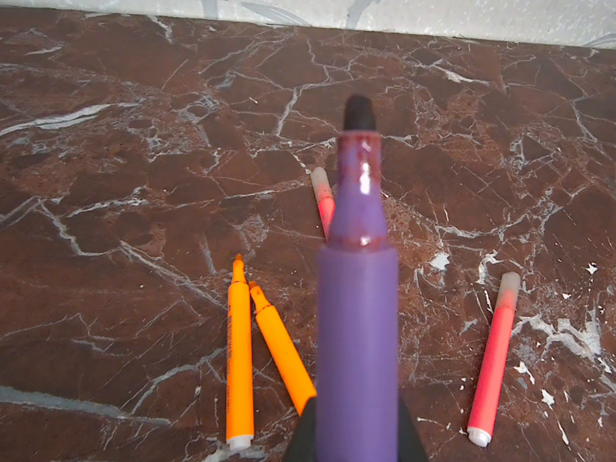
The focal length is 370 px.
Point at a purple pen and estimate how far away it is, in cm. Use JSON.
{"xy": [357, 260], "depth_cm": 6.1}
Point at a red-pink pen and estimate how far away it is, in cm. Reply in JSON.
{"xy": [492, 371], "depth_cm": 26.4}
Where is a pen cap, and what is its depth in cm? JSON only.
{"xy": [510, 281], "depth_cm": 31.4}
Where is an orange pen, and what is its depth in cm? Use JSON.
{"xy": [238, 365], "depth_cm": 23.5}
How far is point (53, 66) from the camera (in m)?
0.379
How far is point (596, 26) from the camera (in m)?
0.687
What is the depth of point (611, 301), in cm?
33.8
